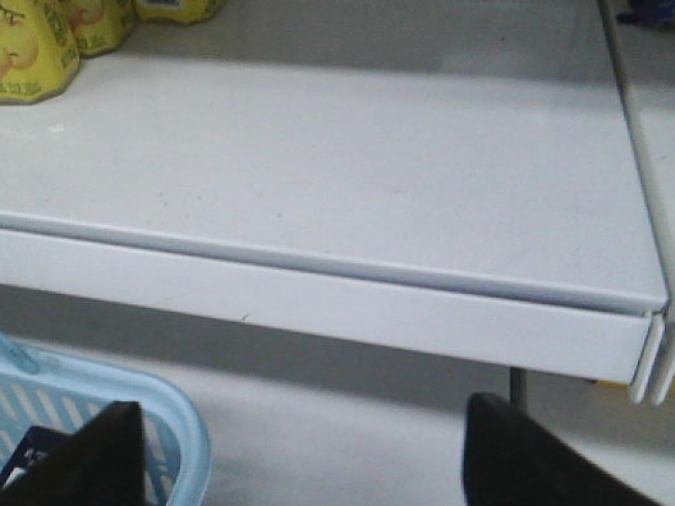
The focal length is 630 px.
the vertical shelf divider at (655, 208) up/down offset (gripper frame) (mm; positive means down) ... -7
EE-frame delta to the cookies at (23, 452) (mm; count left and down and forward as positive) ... [+150, +137, +190]
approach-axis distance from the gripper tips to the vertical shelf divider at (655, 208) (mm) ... 159
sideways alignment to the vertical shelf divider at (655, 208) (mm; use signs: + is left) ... -151
